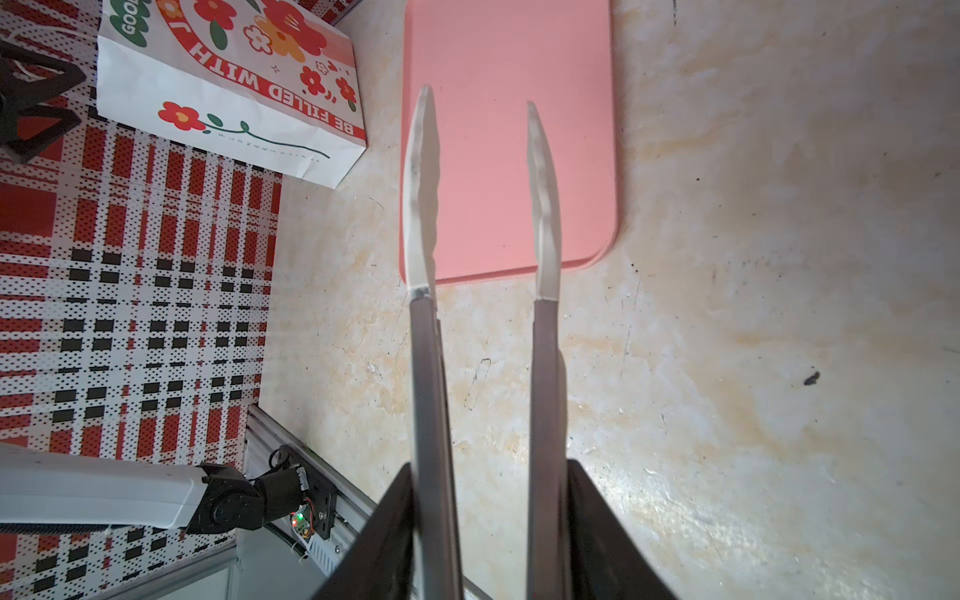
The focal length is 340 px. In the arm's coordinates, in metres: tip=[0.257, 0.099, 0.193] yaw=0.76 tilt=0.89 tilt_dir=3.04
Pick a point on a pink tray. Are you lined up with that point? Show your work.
Pink tray: at (498, 53)
Where the gripper would land if lowered straight down: (646, 404)
Error right in the image ~ -0.116 m
Error up in the image ~ 0.321 m
Image right, in the arm's axes = (cos(yaw), sin(yaw)) = (cos(0.76), sin(0.76)) = (0.725, 0.689)
Image up, in the arm's axes = (-sin(yaw), cos(yaw)) = (-0.689, 0.725)
Move = error right * image right + error up * image up = -0.116 * (0.725, 0.689) + 0.321 * (-0.689, 0.725) = (-0.305, 0.153) m
Target = tip + move = (0.257, 0.099) + (-0.305, 0.153) = (-0.048, 0.252) m
Length of the move = sqrt((-0.305)**2 + 0.153**2) = 0.341 m
Lined up (within 0.02 m)? 0.341 >= 0.02, so no
